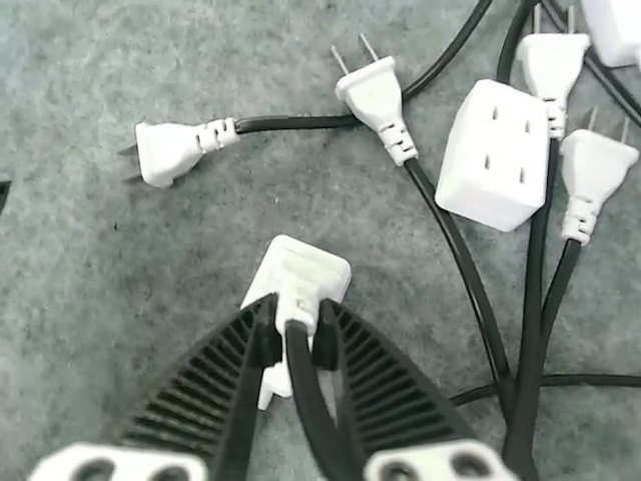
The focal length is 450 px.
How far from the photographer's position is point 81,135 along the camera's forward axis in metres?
0.189

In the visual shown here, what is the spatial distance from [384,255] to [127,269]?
0.329 ft

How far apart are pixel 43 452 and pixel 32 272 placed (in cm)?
6.9

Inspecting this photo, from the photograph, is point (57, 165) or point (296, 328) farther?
point (57, 165)

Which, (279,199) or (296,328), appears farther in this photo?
(279,199)

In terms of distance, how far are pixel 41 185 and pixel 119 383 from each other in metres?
0.087

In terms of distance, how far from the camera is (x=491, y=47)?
17.3cm

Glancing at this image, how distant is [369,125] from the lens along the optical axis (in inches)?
6.86

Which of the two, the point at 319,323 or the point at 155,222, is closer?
the point at 319,323

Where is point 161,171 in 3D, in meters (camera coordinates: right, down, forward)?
(-0.057, -0.024, 0.168)

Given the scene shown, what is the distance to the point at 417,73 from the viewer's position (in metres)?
0.174

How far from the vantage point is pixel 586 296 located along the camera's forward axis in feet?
0.525

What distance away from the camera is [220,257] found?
176 millimetres

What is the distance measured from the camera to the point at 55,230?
0.607 feet

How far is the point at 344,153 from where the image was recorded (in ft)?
0.573

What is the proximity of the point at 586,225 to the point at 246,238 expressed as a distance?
12.1 centimetres

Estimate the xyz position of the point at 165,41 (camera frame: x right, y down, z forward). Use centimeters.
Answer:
(-6.2, -8.0, 18.8)

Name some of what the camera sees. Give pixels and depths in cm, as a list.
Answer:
- white outlet socket [300, 269]: 15.6 cm
